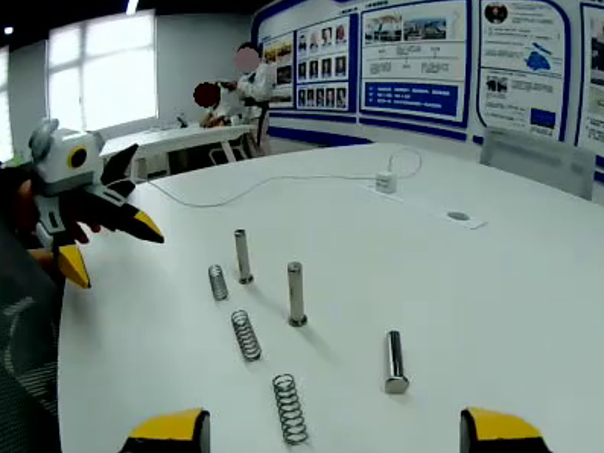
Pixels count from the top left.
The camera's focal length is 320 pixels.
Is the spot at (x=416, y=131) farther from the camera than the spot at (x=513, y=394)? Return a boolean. True
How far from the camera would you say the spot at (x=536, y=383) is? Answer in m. 0.182 metres.
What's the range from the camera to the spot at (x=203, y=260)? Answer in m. 0.396 metres.
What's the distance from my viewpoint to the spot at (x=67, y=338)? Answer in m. 0.254 metres.
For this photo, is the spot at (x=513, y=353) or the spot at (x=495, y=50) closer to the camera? The spot at (x=513, y=353).
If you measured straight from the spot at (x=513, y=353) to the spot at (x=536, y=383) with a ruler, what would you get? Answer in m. 0.039 metres.
